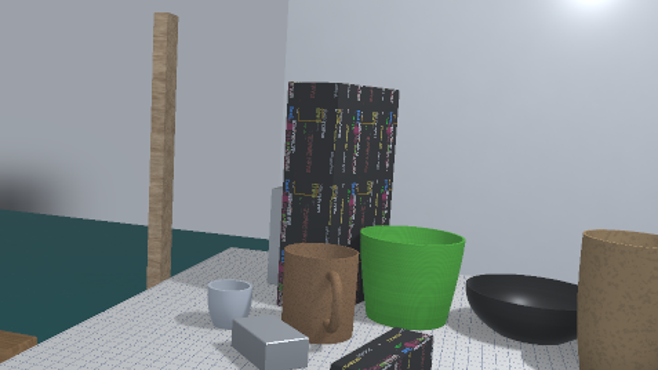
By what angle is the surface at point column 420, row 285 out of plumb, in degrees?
About 8°.

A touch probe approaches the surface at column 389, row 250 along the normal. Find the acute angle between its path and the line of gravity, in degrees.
About 86°.

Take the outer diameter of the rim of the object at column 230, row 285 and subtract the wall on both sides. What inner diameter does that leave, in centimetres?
About 4 cm.

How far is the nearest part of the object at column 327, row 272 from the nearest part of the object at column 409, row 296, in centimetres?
About 3 cm.

